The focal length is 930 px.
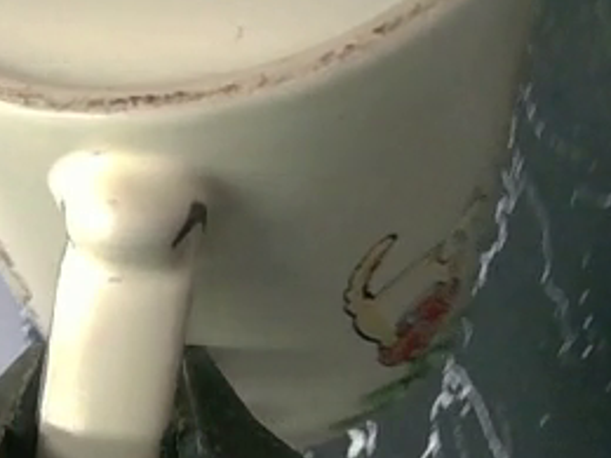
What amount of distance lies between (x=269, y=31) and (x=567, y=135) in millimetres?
192

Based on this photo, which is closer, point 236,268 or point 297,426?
point 236,268

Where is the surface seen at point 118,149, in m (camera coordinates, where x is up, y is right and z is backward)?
(0.009, -0.022, -0.107)

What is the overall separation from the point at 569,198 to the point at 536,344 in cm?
4.8

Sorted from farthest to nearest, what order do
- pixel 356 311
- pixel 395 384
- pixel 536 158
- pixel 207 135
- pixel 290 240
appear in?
pixel 536 158, pixel 395 384, pixel 356 311, pixel 290 240, pixel 207 135

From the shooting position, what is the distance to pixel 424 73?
114 mm

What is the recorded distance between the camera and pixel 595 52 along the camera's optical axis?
10.70 inches

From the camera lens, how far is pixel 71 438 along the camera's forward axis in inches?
4.19

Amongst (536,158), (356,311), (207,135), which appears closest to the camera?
(207,135)

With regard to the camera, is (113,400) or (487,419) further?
(487,419)

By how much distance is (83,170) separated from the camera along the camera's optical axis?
0.107 metres

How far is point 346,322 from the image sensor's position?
0.495 ft

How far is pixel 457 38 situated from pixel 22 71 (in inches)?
2.02

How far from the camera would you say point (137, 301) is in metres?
0.109

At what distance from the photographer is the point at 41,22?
0.110 metres

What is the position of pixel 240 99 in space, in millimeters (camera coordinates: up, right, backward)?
(14, -7, -104)

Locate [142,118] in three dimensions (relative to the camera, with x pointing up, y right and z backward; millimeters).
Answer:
(12, -18, -104)

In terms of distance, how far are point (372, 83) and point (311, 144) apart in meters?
0.010

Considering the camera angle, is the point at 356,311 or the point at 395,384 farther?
the point at 395,384

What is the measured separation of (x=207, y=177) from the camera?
0.112 m

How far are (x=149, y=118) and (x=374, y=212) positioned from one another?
1.53 inches

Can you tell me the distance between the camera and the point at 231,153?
0.361ft

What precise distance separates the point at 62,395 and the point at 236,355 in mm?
46
